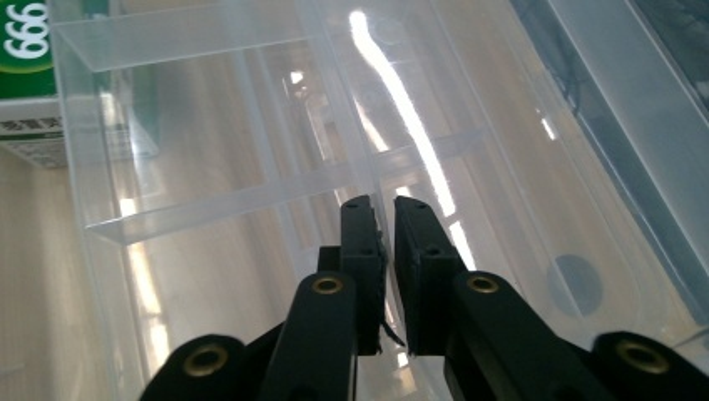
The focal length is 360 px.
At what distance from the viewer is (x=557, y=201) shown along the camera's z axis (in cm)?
30.1

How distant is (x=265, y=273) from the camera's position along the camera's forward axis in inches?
9.92

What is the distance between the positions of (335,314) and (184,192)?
0.755 feet

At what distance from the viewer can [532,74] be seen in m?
0.338

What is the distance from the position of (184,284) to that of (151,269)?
2.4 cm

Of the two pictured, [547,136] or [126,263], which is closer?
[126,263]

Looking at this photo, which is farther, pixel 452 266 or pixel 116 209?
pixel 116 209

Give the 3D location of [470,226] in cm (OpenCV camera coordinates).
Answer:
(8.9, 2.0, 27.9)

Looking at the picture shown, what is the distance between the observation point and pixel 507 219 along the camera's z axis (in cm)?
28.6

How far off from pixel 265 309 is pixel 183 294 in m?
0.055

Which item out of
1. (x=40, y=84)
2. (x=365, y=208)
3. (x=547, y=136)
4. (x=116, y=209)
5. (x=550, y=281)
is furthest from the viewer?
(x=547, y=136)

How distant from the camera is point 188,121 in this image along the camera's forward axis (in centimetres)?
27.7

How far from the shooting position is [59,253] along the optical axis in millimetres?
237

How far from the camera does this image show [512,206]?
29.1 cm

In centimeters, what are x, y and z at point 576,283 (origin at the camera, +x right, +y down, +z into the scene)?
(17.2, 6.5, 28.0)

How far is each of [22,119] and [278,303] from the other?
17.8 centimetres

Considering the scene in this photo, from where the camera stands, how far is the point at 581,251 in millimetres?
290

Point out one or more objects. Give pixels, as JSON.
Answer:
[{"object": "clear divided tray", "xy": [251, 192]}]
